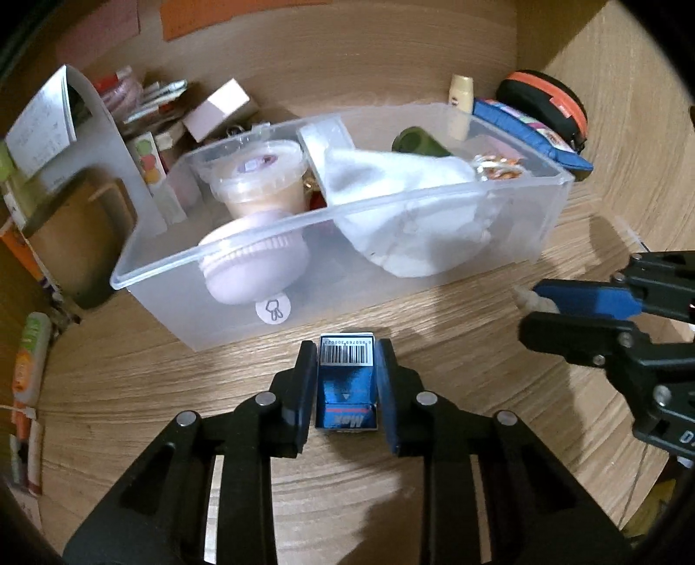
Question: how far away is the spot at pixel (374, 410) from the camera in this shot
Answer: The camera is 0.106 m from the spot at pixel (374, 410).

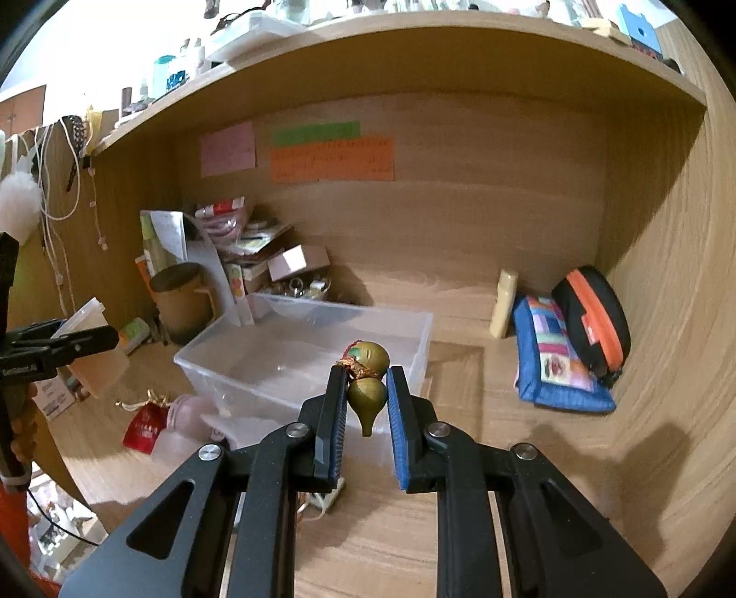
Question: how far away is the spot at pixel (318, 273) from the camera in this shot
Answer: The camera is 0.437 m from the spot at pixel (318, 273).

